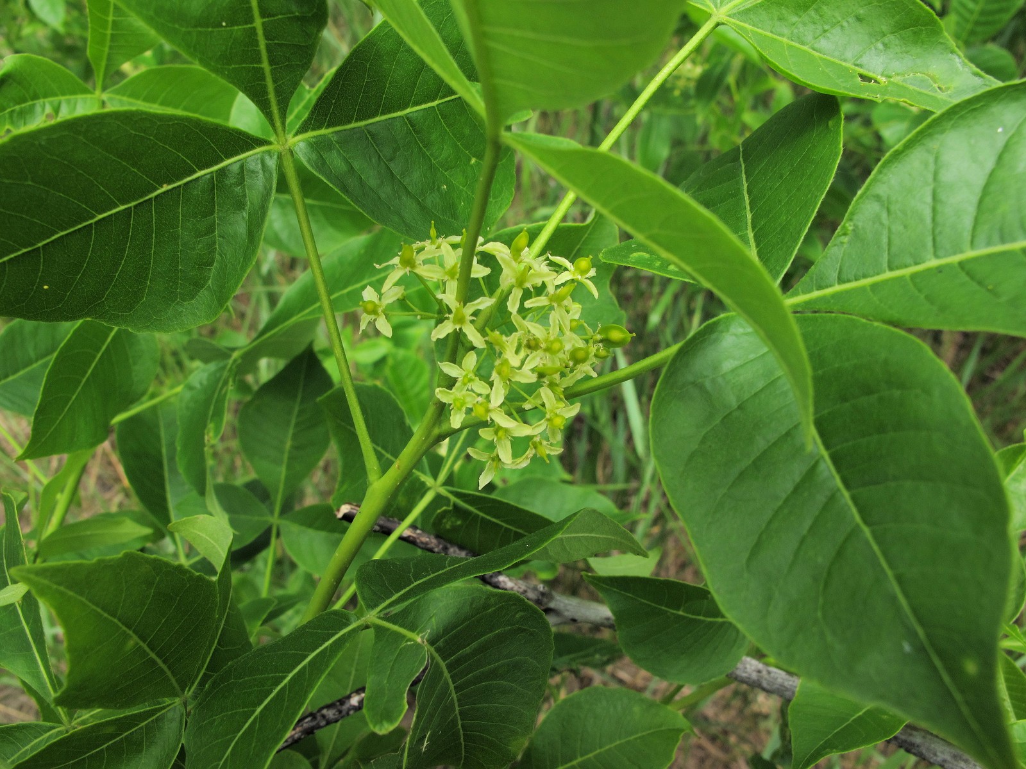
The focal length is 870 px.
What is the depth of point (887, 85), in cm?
17.6
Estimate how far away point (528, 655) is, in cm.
17.2
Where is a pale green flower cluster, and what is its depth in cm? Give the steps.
Pixel: (510, 354)
Edge pixels: (432, 231), (562, 450)
Size in the image = √((562 - 432)² + (450 - 231)²) = 255 px
Physical size ≈ 5.1 cm
Distance = focal length × physical size / size in the image = 870 × 5.1 / 255 = 17.4 cm
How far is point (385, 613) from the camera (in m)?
0.173
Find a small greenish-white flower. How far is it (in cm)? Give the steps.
Pixel: (507, 439)
Edge pixels: (487, 440), (544, 427)
Size in the image = √((544 - 487)² + (440 - 427)²) = 58 px
Physical size ≈ 1.3 cm
Distance = focal length × physical size / size in the image = 870 × 1.3 / 58 = 19.5 cm
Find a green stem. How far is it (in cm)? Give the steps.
Pixel: (331, 316)
Edge pixels: (285, 147), (374, 482)
Size in the image = √((374 - 285)² + (482 - 147)²) = 347 px
Physical size ≈ 7.2 cm
Distance = focal length × physical size / size in the image = 870 × 7.2 / 347 = 18.1 cm
